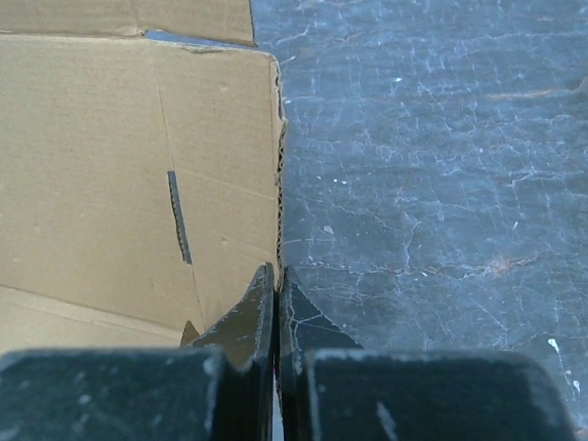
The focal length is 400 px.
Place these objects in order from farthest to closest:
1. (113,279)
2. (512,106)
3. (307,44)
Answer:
(307,44) > (512,106) > (113,279)

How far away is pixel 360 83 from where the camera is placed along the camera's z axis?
1.266 feet

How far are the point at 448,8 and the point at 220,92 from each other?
0.383 metres

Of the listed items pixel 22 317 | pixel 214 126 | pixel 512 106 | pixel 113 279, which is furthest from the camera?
pixel 512 106

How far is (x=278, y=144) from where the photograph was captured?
149mm

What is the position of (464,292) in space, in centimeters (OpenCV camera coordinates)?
(11.4, 4.8, 26.9)

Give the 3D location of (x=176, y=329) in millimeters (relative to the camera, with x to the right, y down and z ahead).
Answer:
(-82, 76, 274)

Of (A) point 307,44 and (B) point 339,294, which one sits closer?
(B) point 339,294

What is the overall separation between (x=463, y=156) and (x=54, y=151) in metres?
0.294

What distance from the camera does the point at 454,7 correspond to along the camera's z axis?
1.422 ft

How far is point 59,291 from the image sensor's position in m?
0.296

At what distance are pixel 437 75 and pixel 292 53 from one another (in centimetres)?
14.7

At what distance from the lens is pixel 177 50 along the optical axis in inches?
6.12

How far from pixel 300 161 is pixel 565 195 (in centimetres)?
20.3

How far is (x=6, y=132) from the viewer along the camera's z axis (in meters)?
0.230

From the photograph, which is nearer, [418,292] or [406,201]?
[418,292]

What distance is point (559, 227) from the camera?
0.945ft

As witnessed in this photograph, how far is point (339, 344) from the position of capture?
80 mm

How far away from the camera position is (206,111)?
0.162 meters

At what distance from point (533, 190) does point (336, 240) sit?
0.506ft

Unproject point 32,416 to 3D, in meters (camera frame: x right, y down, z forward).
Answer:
(-0.020, 0.015, 0.030)

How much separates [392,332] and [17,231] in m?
0.270

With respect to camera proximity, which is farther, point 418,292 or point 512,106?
point 512,106
